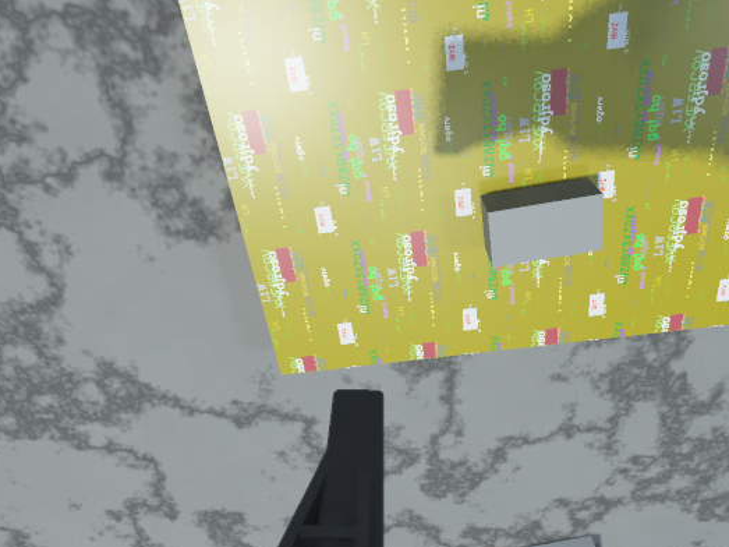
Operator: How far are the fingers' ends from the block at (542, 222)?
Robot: I'd put it at 4.2 in.
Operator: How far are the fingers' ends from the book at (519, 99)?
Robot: I'd put it at 4.9 in.
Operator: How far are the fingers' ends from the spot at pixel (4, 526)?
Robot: I'd put it at 14.3 in.
